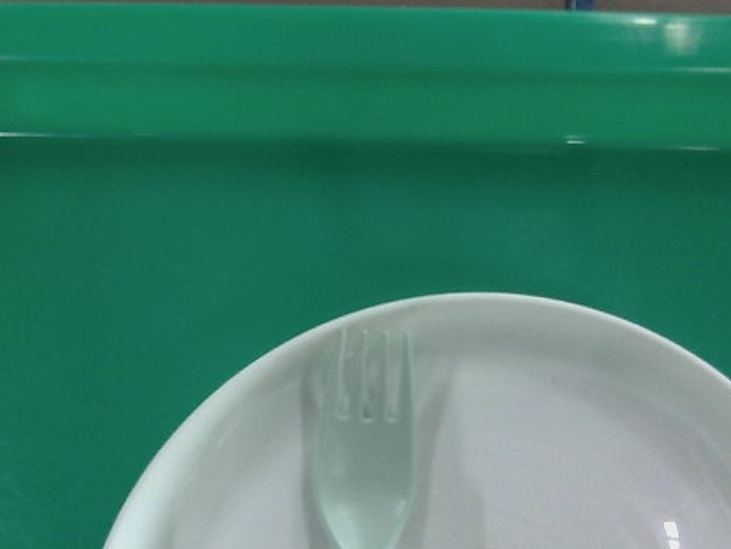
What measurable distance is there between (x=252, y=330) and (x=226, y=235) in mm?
26

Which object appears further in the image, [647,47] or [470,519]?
[470,519]

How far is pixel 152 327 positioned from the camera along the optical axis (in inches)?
6.81

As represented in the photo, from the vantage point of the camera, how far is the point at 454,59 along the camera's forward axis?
146mm

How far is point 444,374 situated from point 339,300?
0.109ft

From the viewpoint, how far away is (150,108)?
0.527 ft

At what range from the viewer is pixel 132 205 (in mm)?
173

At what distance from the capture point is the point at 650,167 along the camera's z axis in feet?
0.587

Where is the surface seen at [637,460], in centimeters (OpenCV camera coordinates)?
(6.9, 4.7, 17.3)

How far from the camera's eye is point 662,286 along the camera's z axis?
7.05 inches

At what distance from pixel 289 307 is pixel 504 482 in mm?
71

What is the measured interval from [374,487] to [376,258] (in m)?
0.059

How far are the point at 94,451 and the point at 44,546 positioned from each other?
28mm

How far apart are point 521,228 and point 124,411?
0.115m

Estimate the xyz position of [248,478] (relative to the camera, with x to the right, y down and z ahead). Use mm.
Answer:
(-29, 51, 167)

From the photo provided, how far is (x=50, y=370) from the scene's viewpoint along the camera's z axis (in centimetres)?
17.2

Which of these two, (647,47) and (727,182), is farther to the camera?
(727,182)

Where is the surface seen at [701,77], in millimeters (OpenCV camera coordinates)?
(76, -44, 150)

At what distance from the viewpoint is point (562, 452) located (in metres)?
0.173

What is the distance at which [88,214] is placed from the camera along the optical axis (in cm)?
17.2
